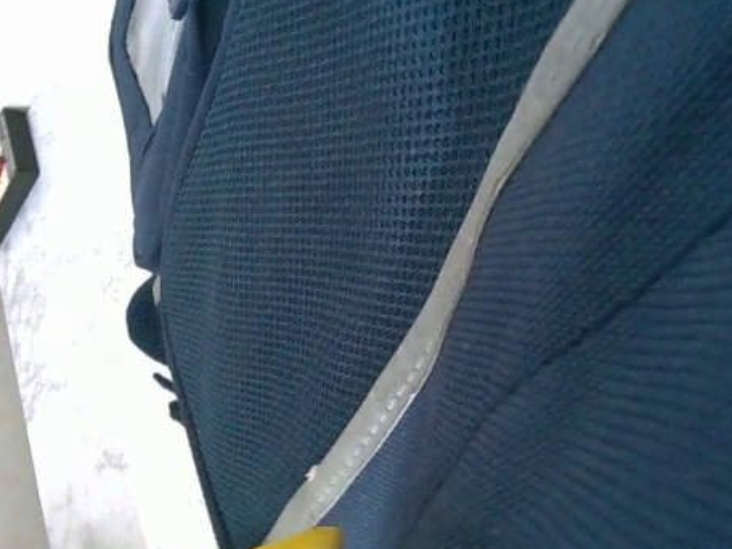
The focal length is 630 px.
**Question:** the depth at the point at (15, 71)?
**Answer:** 21.5 in

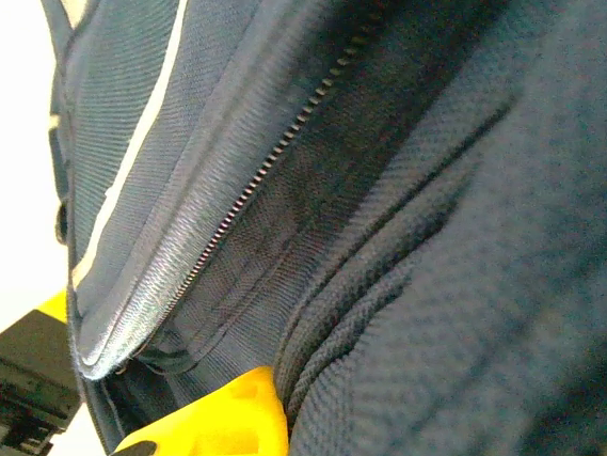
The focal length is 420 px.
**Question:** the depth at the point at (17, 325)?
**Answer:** 9.3 in

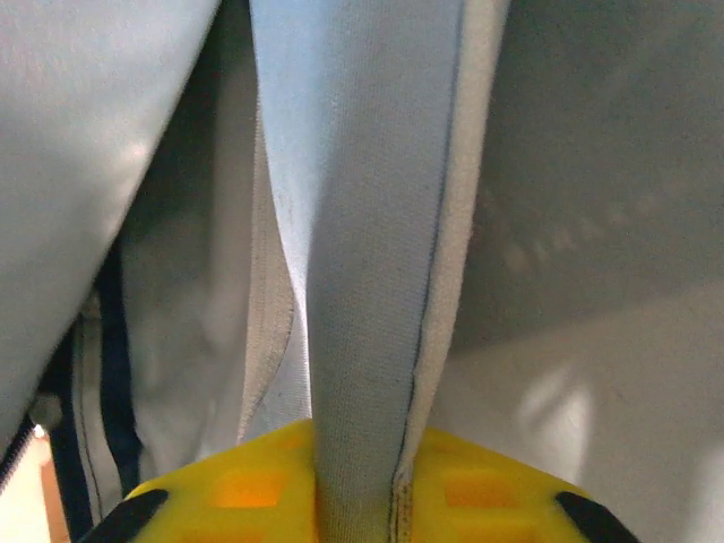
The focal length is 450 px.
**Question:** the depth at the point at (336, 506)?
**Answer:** 2.9 in

